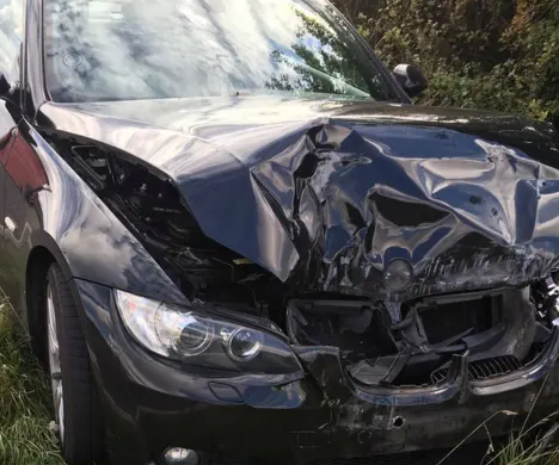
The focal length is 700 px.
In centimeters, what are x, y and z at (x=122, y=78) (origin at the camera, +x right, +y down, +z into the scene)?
(-63, -62, 280)

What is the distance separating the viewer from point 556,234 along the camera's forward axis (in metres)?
2.25

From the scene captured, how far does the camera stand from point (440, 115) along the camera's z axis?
2658 millimetres

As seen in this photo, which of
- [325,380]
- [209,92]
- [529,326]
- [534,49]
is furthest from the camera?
[534,49]

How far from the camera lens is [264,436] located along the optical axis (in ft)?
5.98

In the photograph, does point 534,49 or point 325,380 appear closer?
point 325,380

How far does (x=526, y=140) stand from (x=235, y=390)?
1460 millimetres

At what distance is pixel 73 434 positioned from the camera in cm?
205

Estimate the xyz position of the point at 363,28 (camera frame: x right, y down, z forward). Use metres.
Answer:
(0.75, -1.82, 6.29)

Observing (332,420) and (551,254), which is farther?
(551,254)

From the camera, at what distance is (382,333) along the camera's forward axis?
2010 mm

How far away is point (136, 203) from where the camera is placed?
226cm

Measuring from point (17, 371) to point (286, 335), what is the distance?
4.14 ft

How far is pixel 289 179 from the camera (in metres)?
2.12

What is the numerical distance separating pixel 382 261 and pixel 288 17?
5.98ft

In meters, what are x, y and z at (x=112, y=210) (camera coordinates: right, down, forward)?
(-0.51, -0.07, 2.12)

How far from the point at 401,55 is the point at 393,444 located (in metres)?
4.44

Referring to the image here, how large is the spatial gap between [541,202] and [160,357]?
1.33 m

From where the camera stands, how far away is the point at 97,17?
2920mm

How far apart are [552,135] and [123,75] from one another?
5.54 ft

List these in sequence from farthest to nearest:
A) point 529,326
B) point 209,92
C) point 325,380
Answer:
point 209,92, point 529,326, point 325,380

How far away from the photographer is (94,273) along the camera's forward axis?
1.97 m
